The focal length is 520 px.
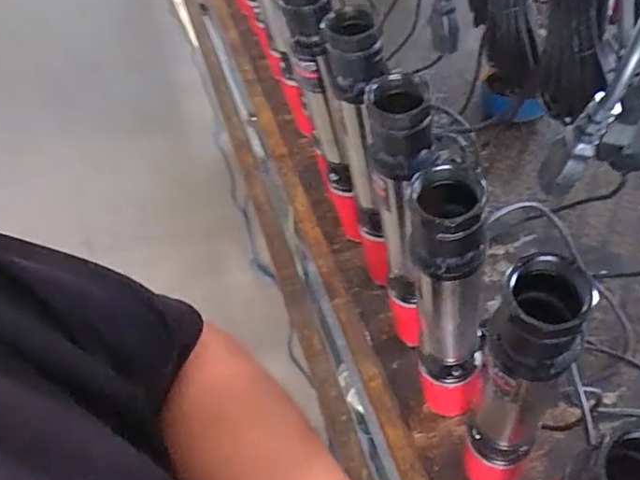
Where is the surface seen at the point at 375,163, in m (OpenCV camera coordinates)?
(0.055, -0.071, 0.487)

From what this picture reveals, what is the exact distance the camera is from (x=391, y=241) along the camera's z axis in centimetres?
57.6

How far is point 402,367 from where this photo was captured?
0.74 m

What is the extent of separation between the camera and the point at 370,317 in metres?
0.80

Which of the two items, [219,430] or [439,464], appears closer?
[219,430]

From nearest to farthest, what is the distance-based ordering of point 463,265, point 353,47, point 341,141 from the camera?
1. point 463,265
2. point 353,47
3. point 341,141

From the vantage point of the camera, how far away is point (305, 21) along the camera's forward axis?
586mm

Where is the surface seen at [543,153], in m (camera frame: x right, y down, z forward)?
(0.398, -0.154, 0.868)

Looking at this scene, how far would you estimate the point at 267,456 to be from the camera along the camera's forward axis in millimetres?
337

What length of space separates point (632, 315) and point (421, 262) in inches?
19.51

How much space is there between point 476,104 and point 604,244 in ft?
1.10

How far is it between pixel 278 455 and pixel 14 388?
16.0 cm

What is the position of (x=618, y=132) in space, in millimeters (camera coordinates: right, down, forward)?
(161, -58, 257)

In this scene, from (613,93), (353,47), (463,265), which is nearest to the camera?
(613,93)

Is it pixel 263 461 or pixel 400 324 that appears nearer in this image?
pixel 263 461

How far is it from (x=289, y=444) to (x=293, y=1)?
45.8cm

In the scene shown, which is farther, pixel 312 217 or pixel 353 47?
pixel 312 217

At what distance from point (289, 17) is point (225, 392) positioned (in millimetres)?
425

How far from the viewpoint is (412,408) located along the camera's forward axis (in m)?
0.71

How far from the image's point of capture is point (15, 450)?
22.1cm

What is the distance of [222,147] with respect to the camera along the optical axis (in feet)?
7.44

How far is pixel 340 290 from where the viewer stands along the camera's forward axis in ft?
2.79

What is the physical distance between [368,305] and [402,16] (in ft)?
1.82
